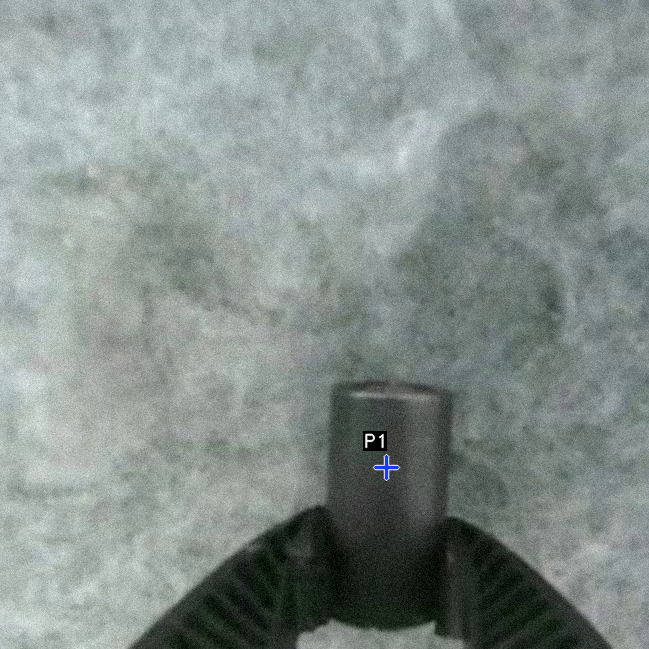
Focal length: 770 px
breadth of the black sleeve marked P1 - 18mm
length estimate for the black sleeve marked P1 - 37mm
